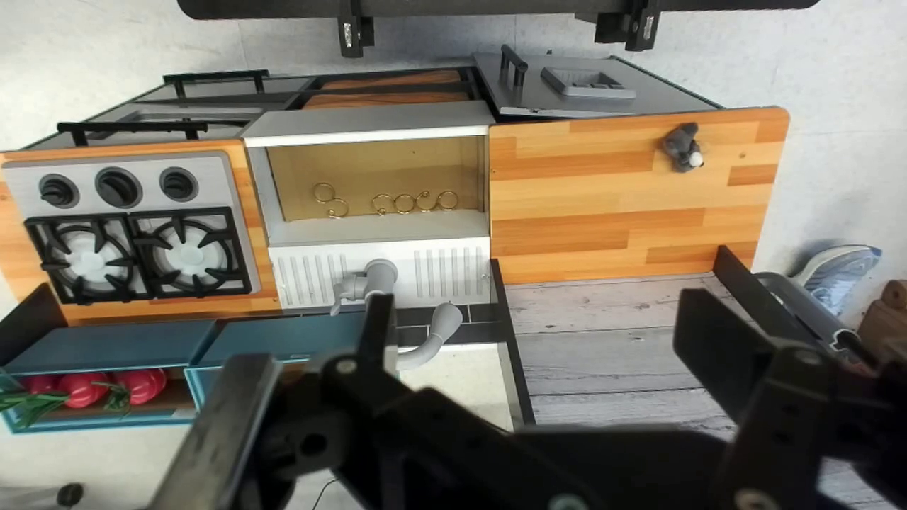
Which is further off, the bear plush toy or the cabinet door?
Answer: the cabinet door
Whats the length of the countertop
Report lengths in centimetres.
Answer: 42.7 centimetres
